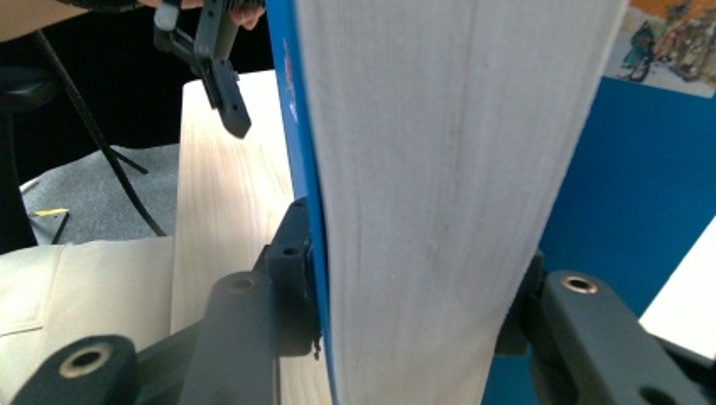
[request] Which is more close to camera, point (92, 321) or point (227, 350)?
[reply] point (227, 350)
[request] How far away does point (292, 265) sit from the point where this was shot?
[reply] approx. 7.4 cm
[request] In terms of distance to the camera, which is greater: point (81, 172) or point (120, 275)?
[reply] point (81, 172)
[request] Point (176, 292) vs point (92, 199), which is nearer the lens?
[reply] point (176, 292)
[request] How far apart, point to point, are point (120, 275) and point (292, 265)?
[reply] approx. 32.3 cm
